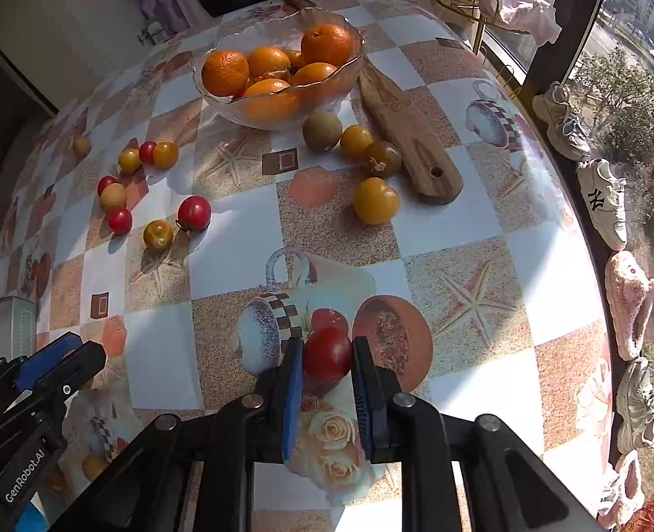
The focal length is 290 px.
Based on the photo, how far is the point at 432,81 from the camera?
0.600ft

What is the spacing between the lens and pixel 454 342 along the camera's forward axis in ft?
0.441

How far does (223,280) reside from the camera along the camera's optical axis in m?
0.161

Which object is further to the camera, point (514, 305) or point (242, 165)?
point (242, 165)

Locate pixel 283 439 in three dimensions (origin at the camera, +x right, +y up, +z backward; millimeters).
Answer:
(-12, -48, -68)

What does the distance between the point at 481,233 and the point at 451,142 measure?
0.066 meters

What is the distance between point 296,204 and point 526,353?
159mm

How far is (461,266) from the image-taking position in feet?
0.475

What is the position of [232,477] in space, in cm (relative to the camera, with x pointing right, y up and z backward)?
(-2.1, -4.6, -4.8)

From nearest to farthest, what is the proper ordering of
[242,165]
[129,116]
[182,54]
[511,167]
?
[511,167]
[242,165]
[129,116]
[182,54]

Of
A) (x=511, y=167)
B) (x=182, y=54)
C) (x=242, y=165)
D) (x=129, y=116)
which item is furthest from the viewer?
(x=182, y=54)

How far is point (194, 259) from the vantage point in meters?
0.168

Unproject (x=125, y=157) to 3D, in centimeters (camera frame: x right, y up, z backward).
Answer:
(-17.2, 9.4, -18.8)

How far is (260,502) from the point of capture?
120 mm

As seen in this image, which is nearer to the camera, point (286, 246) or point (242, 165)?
point (286, 246)

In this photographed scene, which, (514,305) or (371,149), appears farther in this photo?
(371,149)

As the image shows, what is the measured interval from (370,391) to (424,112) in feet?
0.610

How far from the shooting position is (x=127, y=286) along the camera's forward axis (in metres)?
0.171

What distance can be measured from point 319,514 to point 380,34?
38.8 cm

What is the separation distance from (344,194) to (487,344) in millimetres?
118

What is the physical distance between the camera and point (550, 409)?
10.9cm

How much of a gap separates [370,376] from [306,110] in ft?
0.504

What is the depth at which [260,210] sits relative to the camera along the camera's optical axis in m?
0.172
